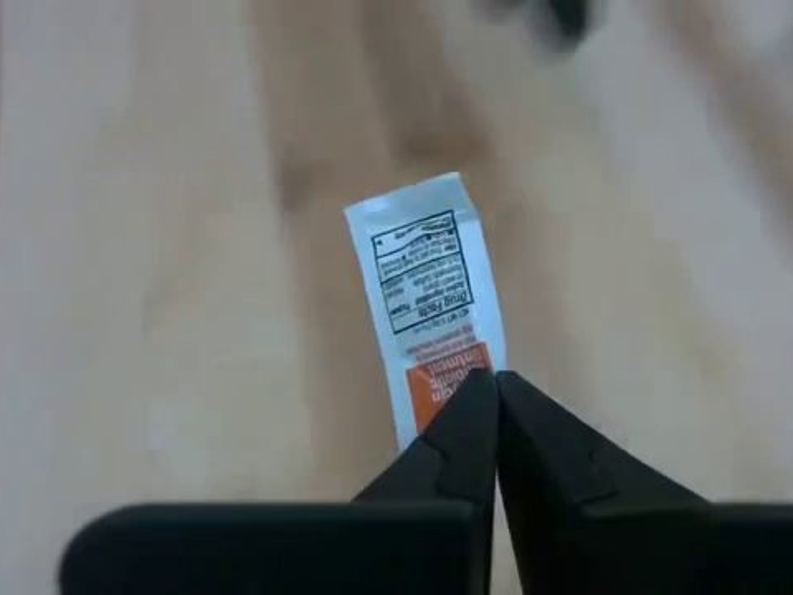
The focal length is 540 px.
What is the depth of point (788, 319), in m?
0.177
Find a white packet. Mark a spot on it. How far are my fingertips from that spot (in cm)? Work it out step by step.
Where the fingertips would meet: pixel (498, 390), depth ≈ 10.9 cm
White packet: pixel (415, 225), depth ≈ 12.3 cm
Ahead = object depth − fingertip depth = 12.3 − 10.9 = 1.4 cm
Right of the fingertips ≈ -1.7 cm
Down from the fingertips ≈ -3.5 cm
Distance = √(ahead² + right² + down²) = √(1.4² + (-1.7)² + (-3.5)²) = 4.1 cm
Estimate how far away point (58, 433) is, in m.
0.142
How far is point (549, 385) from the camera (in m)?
0.160
